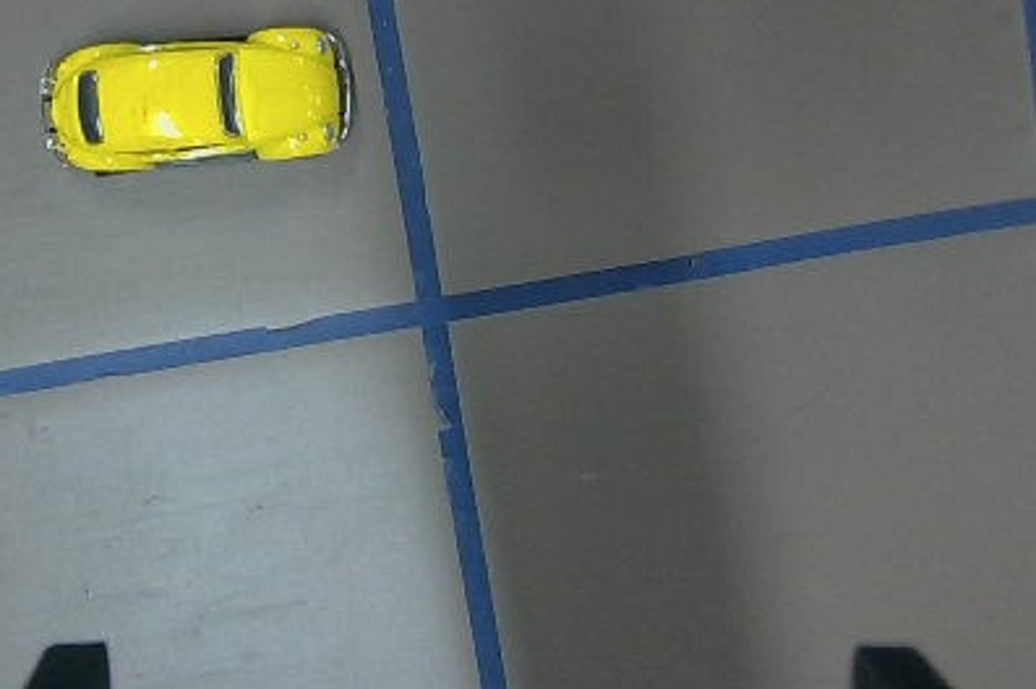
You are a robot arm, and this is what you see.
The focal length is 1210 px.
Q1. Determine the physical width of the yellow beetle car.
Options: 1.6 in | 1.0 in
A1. 1.6 in

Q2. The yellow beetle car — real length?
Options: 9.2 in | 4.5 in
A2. 4.5 in

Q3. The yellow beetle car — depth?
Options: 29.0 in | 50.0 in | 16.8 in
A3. 16.8 in

